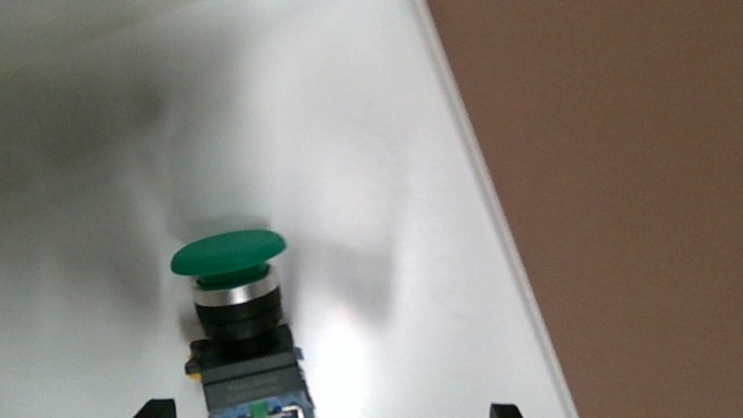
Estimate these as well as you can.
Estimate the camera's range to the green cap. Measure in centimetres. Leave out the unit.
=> 20.9
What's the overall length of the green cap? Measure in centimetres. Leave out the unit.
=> 4.4
